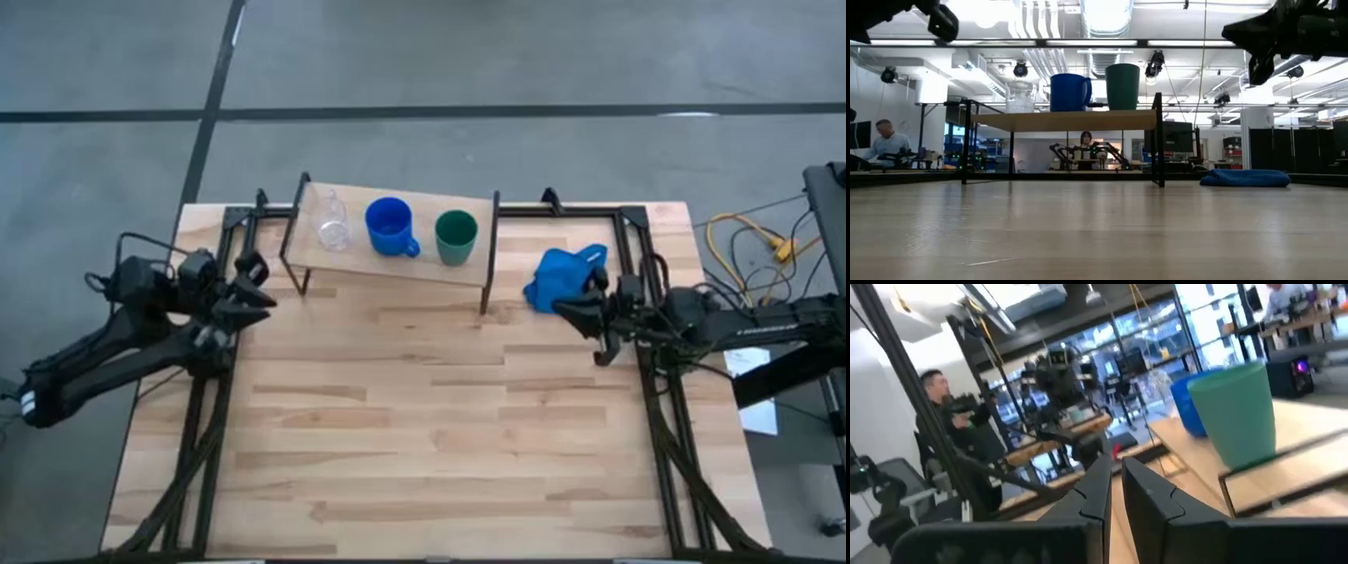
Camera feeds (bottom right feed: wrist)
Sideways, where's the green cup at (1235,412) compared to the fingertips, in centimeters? Right 12.3 centimeters
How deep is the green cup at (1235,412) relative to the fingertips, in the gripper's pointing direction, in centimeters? 13.7 centimeters
